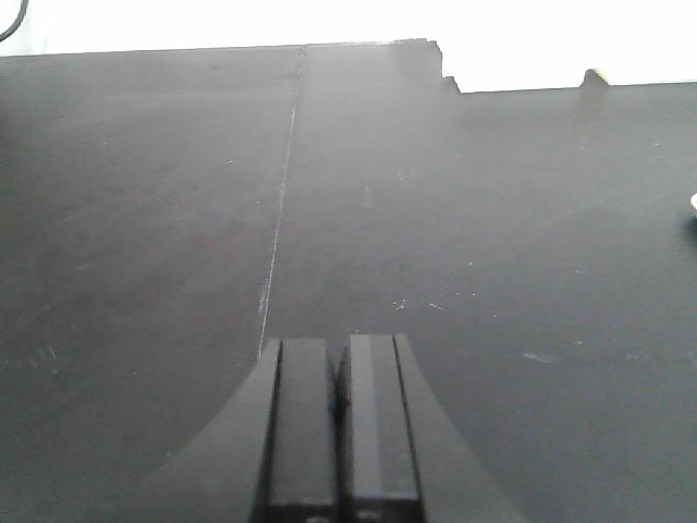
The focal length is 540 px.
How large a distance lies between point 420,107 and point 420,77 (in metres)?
0.084

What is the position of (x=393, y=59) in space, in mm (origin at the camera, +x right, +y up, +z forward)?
(72, 225, 676)

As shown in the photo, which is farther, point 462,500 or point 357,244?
point 357,244

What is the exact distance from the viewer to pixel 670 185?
413 millimetres

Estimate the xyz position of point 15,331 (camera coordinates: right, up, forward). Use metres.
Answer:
(-0.189, -0.055, 0.319)

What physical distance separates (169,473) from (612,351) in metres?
0.277

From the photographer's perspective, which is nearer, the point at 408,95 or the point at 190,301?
the point at 190,301

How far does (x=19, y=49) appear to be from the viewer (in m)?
0.747

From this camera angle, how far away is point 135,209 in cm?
42.0

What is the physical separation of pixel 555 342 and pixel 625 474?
0.247ft

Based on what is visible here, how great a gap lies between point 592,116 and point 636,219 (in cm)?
17.6

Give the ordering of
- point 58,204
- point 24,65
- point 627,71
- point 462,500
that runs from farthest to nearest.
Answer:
point 24,65 → point 627,71 → point 58,204 → point 462,500

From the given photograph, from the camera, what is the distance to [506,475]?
0.781ft

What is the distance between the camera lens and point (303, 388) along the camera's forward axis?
0.313 ft

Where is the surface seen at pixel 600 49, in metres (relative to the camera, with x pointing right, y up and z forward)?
(0.266, 0.190, 0.544)

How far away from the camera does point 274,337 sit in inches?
12.11

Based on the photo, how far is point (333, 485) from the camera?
0.248ft

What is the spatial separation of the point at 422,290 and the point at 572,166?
7.97 inches

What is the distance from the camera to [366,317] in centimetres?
31.6

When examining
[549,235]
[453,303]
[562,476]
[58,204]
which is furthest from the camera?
[58,204]

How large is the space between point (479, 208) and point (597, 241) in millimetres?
82

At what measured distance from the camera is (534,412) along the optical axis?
26.2cm

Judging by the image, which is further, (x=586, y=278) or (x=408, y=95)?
(x=408, y=95)
